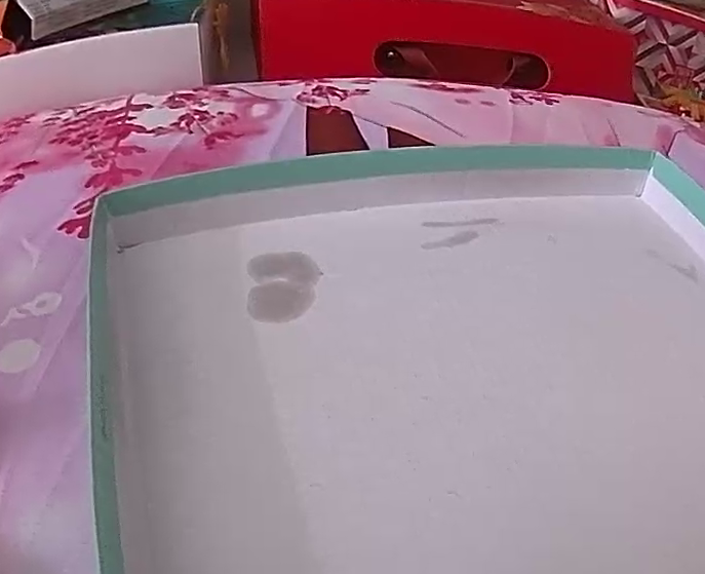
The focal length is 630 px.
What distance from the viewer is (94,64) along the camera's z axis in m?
0.419

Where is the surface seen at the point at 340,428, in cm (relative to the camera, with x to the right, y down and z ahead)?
(-0.4, 4.6, 20.2)

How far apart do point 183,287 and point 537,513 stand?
0.161 m

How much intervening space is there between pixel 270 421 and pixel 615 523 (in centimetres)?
11.8

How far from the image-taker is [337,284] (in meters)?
0.257

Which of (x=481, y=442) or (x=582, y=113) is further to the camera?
(x=582, y=113)

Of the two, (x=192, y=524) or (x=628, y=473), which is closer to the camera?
(x=192, y=524)

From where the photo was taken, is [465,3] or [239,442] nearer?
[239,442]

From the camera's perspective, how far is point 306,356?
226mm

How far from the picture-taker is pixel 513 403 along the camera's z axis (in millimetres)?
215

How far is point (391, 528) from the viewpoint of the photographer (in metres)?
0.175

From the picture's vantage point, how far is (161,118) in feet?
1.227

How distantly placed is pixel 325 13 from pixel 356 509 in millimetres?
417

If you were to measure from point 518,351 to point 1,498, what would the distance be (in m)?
0.192

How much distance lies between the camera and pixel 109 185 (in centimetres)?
31.8

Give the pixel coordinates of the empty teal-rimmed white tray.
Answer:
(116, 502)

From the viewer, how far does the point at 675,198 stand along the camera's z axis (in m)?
0.317

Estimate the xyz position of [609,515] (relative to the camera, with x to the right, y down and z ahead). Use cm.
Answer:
(8.4, 6.8, 18.2)
